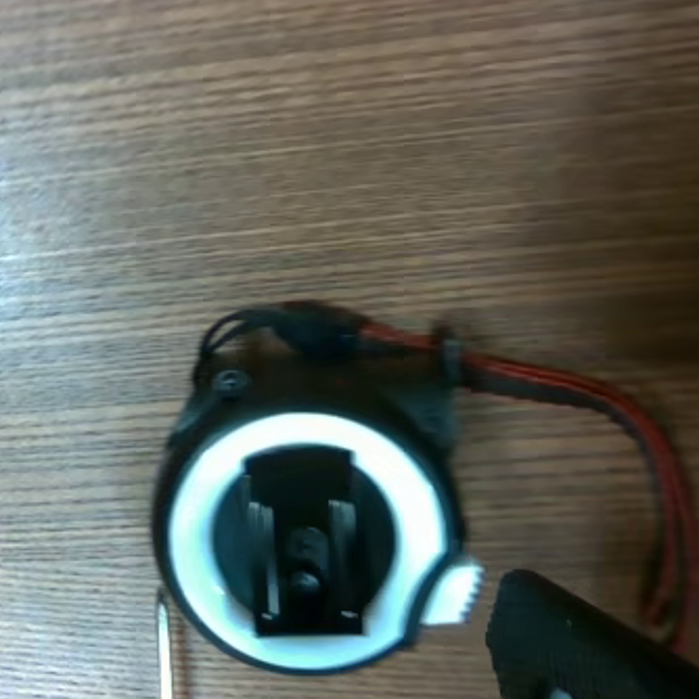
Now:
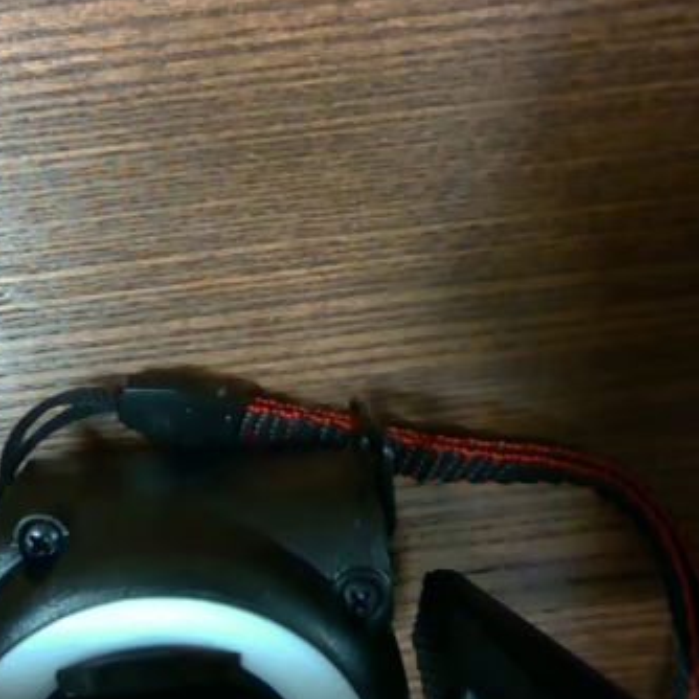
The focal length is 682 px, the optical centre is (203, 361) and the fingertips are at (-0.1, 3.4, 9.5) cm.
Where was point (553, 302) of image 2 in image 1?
[602, 260]
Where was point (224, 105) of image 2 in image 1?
[371, 121]
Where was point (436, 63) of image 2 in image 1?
[518, 94]
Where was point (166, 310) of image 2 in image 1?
[324, 258]
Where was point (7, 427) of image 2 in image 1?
[205, 335]
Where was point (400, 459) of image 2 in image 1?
[467, 375]
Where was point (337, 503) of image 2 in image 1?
[423, 381]
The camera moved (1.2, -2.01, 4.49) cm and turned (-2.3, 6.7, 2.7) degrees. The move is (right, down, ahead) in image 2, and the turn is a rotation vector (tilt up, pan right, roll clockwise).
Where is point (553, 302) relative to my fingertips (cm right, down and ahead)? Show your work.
In image 1: (602, 260)
Lens distortion: small
Without the rotation = (602, 260) rotated by (2.3, -6.7, -2.7) degrees = (498, 223)
Shift in y = 223 - 302 = -79 px
Pixels from centre = 223 - 361 = -138 px
Depth = (focal length * move down - pixels from centre * move ahead) / shift = (682 * (-2.01) - (-138) * 4.49) / (-79) = (-1370.82 - (-619.62)) / (-79) = -751.2 / (-79) = 9.5 cm
Right of the camera = (x - centre x) * depth / focal length = (553 - 203) * 9.5 / 682 = 4.9 cm
Down from the camera = (y - centre y) * depth / focal length = (302 - 361) * 9.5 / 682 = -0.8 cm
From the fingertips = (right, down, depth) - fingertips = (4.9, -0.8, 9.5) - (-0.1, 3.4, 9.5) = (5.0, -4.2, 0.0) cm
Would the fingertips close on that exact spot? no
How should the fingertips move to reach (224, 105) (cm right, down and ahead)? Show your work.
In image 1: (371, 121)
Lens distortion: small
Without the rotation = (371, 121) rotated by (2.3, -6.7, -2.7) degrees = (278, 89)
Shift in x = 278 - 224 = 54 px
Pixels from centre = 278 - 203 = 75 px
Depth = (focal length * move right - pixels from centre * move ahead) / shift = (682 * 1.2 - 75 * 4.49) / 54 = (818.4 - 336.75) / 54 = 481.65 / 54 = 8.9 cm
Right of the camera = (x - centre x) * depth / focal length = (224 - 203) * 8.9 / 682 = 0.3 cm
Down from the camera = (y - centre y) * depth / focal length = (105 - 361) * 8.9 / 682 = -3.3 cm
From the fingertips = (right, down, depth) - fingertips = (0.3, -3.3, 8.9) - (-0.1, 3.4, 9.5) = (0.4, -6.7, -0.6) cm
Would the fingertips close on that exact spot? no
